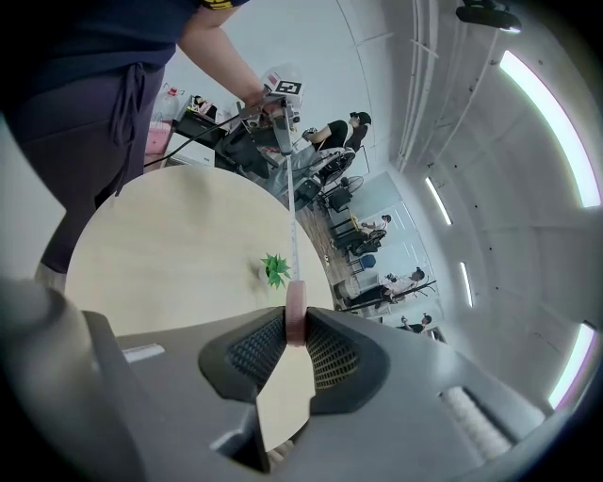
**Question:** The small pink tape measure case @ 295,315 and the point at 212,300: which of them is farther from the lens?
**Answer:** The point at 212,300

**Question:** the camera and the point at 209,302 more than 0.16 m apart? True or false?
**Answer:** True

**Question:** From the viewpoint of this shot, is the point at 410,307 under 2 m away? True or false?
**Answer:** False

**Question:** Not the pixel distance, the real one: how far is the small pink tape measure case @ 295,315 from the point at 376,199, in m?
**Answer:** Approx. 4.70 m

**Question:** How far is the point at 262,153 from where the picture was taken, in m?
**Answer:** Approx. 1.12 m

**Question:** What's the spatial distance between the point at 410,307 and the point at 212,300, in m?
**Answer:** Approx. 5.24 m

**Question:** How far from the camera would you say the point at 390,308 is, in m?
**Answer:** Approx. 3.73 m

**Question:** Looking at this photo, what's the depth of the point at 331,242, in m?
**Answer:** Approx. 3.80 m

